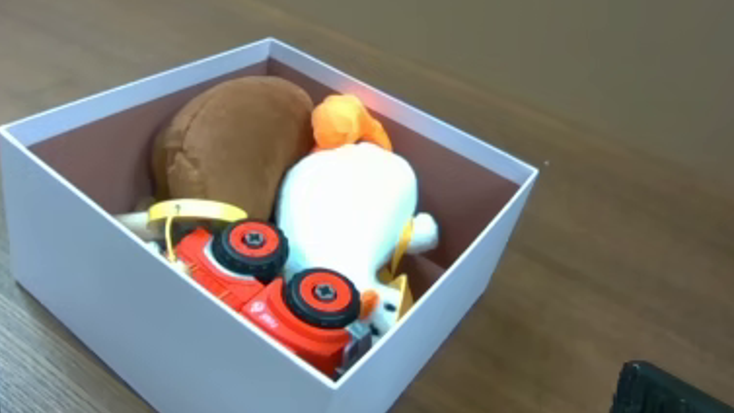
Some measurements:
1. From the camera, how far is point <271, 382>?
Depth: 21.6 cm.
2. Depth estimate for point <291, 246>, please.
It's about 31.3 cm away.
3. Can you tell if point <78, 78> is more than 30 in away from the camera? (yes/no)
no
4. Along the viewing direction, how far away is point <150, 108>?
It's about 33.4 cm away.
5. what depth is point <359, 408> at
Approximately 24.3 cm.
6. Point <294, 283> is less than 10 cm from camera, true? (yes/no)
no
